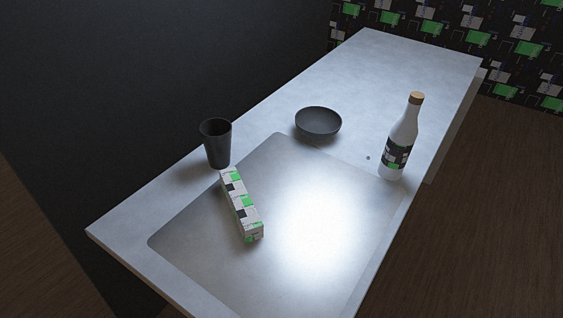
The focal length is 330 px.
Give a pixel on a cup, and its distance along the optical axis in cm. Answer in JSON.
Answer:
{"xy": [218, 144], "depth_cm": 76.8}

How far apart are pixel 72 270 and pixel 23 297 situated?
0.205 metres

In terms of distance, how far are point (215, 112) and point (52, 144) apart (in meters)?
0.555

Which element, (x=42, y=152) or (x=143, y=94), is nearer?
(x=42, y=152)

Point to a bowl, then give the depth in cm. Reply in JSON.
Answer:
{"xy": [318, 122], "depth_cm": 99.2}

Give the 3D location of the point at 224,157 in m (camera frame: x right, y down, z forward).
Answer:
(-0.139, -0.004, 0.810)

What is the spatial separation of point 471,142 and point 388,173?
79.75 inches

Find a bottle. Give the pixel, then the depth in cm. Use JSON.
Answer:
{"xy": [401, 140], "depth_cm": 74.8}

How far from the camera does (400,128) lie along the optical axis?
0.741 meters

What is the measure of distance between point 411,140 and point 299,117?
1.103 ft

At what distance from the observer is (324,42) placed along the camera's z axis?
5.778 ft

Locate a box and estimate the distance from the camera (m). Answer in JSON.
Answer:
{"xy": [241, 205], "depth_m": 0.699}

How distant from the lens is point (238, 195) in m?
0.719

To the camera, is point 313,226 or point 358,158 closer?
point 313,226

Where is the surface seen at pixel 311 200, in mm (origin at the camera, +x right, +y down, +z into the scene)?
(69, 97, 773)

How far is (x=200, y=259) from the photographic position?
2.127 ft

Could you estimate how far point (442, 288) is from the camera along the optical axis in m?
1.609

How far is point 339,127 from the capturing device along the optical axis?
2.986 ft

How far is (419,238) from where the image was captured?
1.818 m

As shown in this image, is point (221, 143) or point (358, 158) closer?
point (221, 143)

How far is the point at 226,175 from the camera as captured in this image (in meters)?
0.762
